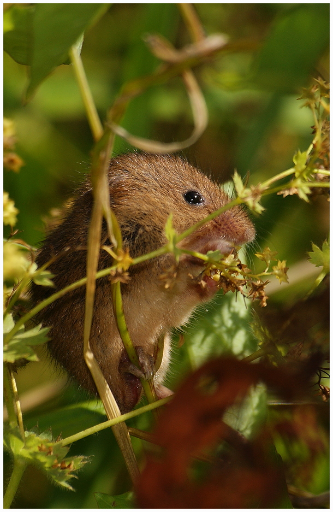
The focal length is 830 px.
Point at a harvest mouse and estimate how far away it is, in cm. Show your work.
Pixel: (145, 284)
Edge pixels: (79, 382), (186, 162)
Apparent size = √((186 − 79)² + (382 − 162)²) = 245 px
Physical size ≈ 4.0 cm
Depth = focal length × physical size / apparent size = 830 × 4.0 / 245 = 13.6 cm
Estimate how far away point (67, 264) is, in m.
0.13
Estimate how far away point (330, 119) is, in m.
0.11
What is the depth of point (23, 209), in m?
0.18
